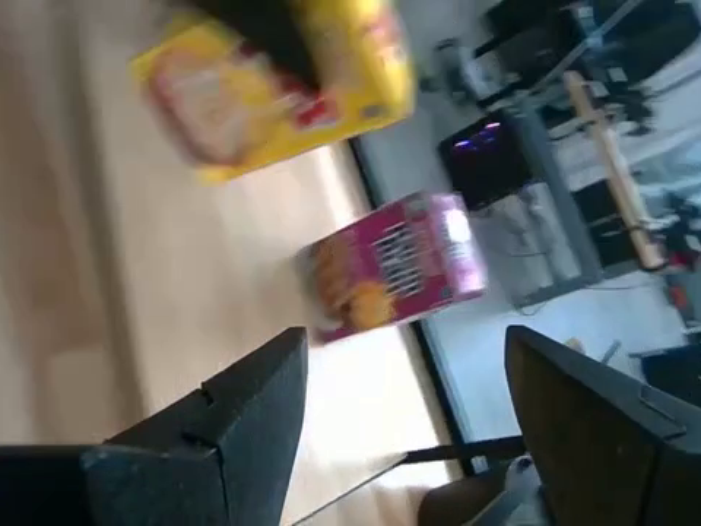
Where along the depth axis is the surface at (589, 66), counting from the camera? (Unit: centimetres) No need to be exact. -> Estimated at 310 centimetres.
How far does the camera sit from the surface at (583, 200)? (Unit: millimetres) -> Somewhere near 2920 millimetres.
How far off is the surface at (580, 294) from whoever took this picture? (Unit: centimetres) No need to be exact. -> About 409 centimetres.
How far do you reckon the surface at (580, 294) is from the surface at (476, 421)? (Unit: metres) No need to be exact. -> Somewhere around 2.39 metres.
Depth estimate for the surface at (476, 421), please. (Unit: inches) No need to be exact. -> Estimated at 88 inches.
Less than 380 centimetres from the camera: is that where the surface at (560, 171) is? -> Yes
